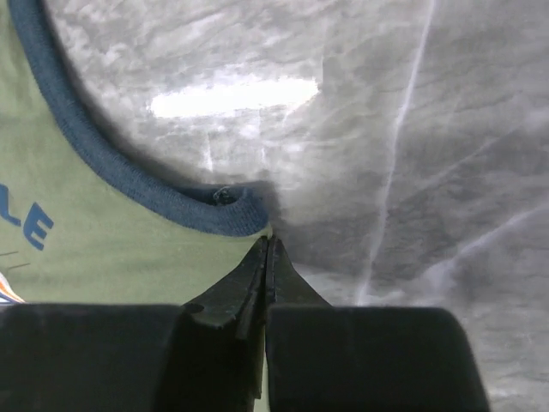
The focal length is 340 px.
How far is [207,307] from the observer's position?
7.5 centimetres

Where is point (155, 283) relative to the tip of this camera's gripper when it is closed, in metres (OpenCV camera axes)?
(-0.060, 0.023, 0.025)

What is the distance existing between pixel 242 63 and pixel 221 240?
0.249 ft

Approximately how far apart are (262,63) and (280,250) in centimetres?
7.0

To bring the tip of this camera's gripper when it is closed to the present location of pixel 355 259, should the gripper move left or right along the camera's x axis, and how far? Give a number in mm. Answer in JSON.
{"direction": "right", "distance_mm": 37}

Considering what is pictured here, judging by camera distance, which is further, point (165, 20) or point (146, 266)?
point (146, 266)

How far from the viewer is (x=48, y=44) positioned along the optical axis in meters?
0.146

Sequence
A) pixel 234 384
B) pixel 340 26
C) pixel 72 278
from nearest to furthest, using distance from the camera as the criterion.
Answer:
pixel 234 384, pixel 340 26, pixel 72 278

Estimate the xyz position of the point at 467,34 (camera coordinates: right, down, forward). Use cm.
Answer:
(5.9, -5.4, 10.6)

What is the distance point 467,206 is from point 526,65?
0.049 meters

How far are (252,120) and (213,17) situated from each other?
0.132 feet

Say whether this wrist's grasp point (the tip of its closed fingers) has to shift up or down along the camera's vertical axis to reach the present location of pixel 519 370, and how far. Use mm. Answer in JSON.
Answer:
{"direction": "down", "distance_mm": 51}

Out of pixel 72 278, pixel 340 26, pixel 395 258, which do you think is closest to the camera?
pixel 340 26

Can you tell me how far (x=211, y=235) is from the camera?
0.154 metres

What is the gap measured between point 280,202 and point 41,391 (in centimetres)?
11.7

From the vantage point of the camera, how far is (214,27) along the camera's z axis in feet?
0.414

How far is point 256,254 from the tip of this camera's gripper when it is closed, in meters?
0.029

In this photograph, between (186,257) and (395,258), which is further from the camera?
(186,257)

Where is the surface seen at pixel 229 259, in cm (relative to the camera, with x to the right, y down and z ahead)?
(-2.4, 2.6, 15.6)

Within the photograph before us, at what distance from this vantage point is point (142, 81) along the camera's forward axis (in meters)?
0.142

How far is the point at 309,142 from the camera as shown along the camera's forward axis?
13.1 cm

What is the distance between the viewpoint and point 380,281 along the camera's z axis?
14.3cm

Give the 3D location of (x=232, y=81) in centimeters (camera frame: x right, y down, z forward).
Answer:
(-1.9, -4.8, 13.1)

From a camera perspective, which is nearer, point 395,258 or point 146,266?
point 395,258

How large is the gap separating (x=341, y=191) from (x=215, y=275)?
73mm

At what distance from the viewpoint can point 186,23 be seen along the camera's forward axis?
0.422ft

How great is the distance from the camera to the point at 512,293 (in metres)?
0.129
